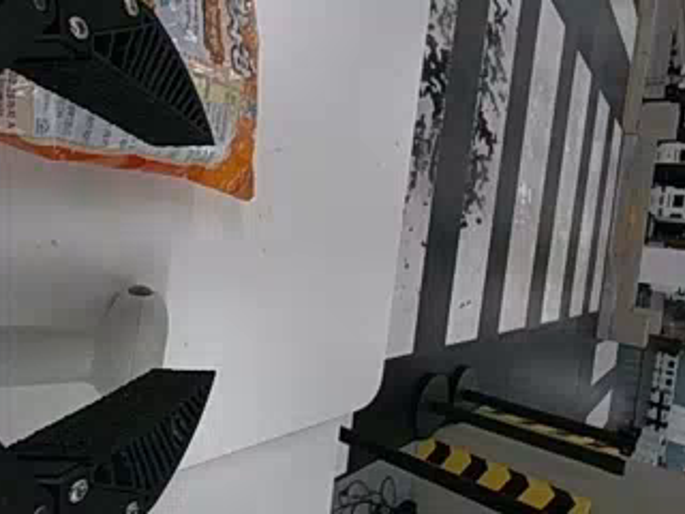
Q1. In three-dimensional space, how far apart are the surface at [356, 474] and the surface at [572, 63]?
A1. roughly 3.39 meters

Q2. is the surface at [600, 371] further away than 9 meters from cam
(Y/N)
A2. N

Q3. How far back from the lens is the surface at [356, 474]?
A3. roughly 1.90 meters

Q4. depth of the surface at [572, 63]
A4. roughly 3.51 meters

Q5. distance from camera to the surface at [581, 482]?
A5. roughly 2.03 meters

